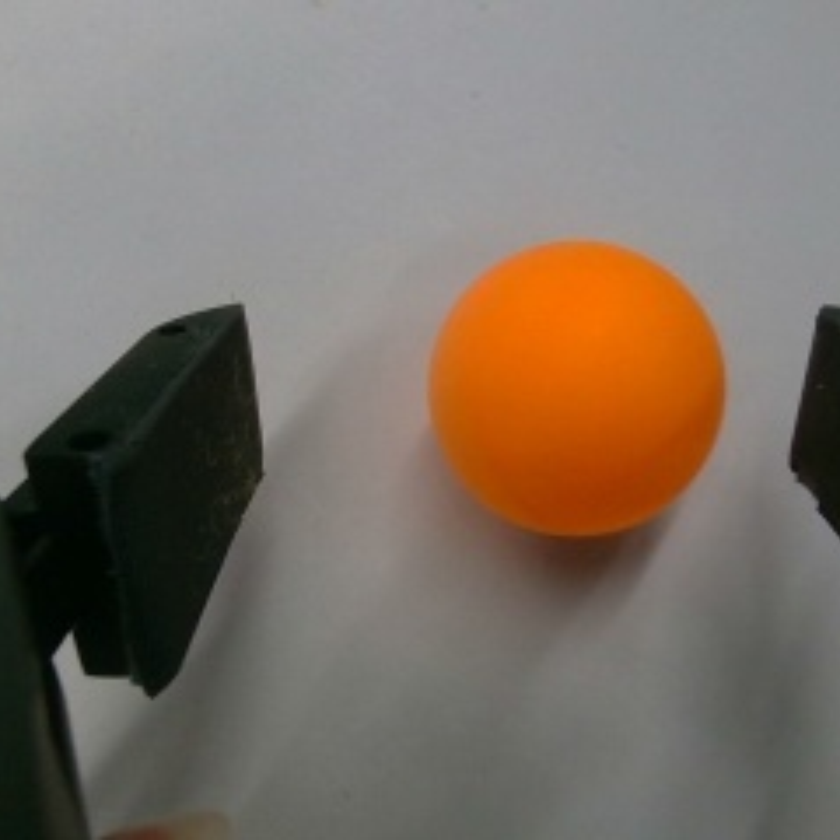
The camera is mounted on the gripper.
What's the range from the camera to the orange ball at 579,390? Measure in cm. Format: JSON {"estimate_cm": 8.8}
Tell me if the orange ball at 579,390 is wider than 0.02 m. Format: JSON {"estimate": true}
